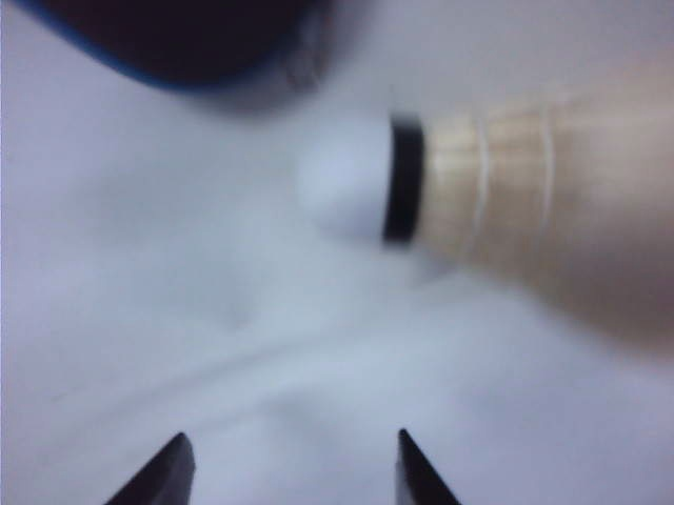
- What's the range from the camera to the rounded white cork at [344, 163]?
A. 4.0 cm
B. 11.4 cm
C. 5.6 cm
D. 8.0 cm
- B
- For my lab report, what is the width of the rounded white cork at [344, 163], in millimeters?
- 23 mm
